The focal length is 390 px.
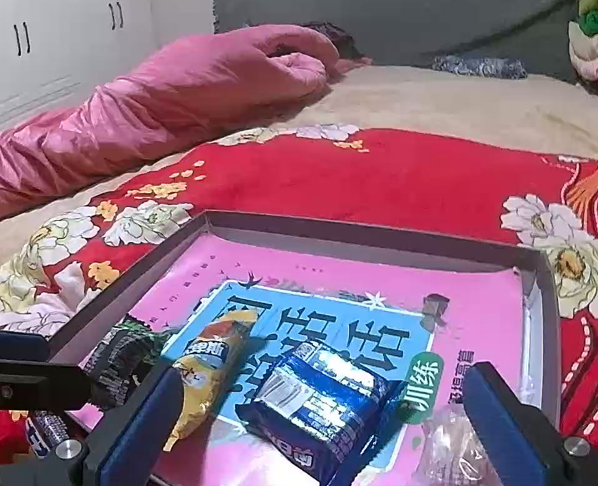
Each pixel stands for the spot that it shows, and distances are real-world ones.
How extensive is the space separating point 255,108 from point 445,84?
0.680m

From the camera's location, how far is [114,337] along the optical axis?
0.224m

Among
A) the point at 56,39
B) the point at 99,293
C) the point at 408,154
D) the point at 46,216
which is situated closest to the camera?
the point at 99,293

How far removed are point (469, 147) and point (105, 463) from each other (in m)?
0.567

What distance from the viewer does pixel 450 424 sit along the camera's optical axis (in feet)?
0.446

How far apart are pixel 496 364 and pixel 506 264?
0.279 feet

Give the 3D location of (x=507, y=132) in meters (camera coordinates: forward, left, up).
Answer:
(0.622, -0.384, 0.212)

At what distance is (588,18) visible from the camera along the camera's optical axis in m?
1.050

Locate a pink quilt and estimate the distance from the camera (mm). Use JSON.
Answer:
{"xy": [155, 105], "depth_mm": 719}

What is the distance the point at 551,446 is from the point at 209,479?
0.527 ft

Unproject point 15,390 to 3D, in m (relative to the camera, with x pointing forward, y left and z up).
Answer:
(0.102, 0.102, -0.050)

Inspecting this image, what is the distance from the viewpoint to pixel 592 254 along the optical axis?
25.2cm

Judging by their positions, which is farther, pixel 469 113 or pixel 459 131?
pixel 469 113

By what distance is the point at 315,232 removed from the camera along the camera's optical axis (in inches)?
12.61

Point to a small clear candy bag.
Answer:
(456, 475)

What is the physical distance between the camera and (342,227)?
0.307 m

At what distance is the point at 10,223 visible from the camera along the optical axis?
1.982 ft

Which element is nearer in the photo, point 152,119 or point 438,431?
point 438,431

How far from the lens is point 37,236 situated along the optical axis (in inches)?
15.60
